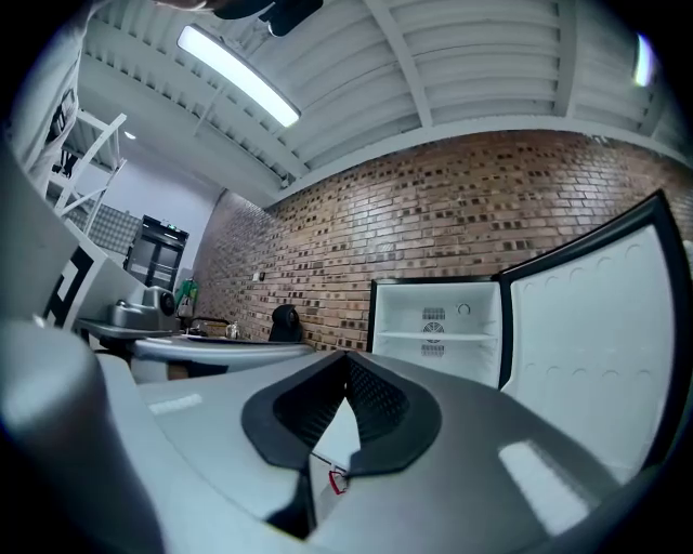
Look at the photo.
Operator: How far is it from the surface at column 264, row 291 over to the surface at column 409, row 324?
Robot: 4.6 ft.
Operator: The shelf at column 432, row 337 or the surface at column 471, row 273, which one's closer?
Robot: The shelf at column 432, row 337.
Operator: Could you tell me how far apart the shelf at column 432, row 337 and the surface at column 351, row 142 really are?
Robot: 6.5 ft.
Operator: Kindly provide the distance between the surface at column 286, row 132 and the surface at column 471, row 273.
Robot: 7.1 ft.
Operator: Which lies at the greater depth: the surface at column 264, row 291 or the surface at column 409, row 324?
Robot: The surface at column 264, row 291.
